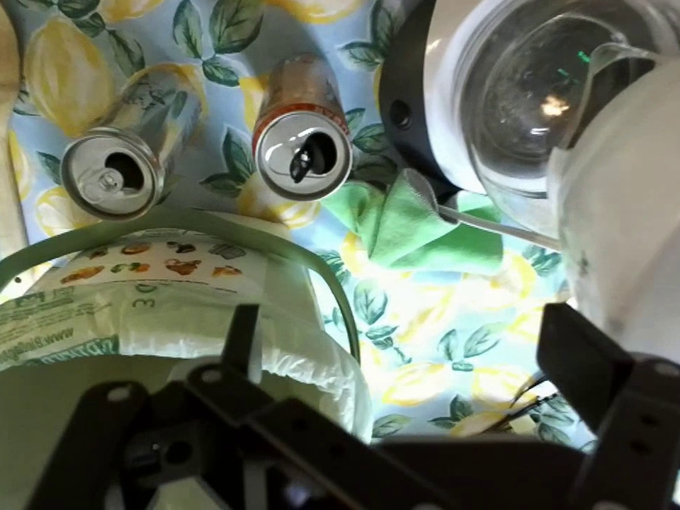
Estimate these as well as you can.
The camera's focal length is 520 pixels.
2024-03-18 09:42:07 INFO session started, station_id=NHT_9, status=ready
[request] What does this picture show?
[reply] A robot gripper is above a lemon-patterned tablecloth with two opened drink cans, a green cloth, a bag-lined bin and a black-and-white appliance with a clear round part.
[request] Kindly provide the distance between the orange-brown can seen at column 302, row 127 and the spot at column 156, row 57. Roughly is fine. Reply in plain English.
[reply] About 0.19 metres, straight-line.
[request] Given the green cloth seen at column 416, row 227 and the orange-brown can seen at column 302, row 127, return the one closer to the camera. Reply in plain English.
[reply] Should be the orange-brown can.
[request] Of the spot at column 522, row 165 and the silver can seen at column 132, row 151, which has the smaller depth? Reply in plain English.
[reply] the silver can seen at column 132, row 151
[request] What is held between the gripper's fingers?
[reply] Nothing that can be seen
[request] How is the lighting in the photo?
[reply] Uneven, with an overexposed patch near the centre
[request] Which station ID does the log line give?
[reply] The station ID in the log line is NHT_9.
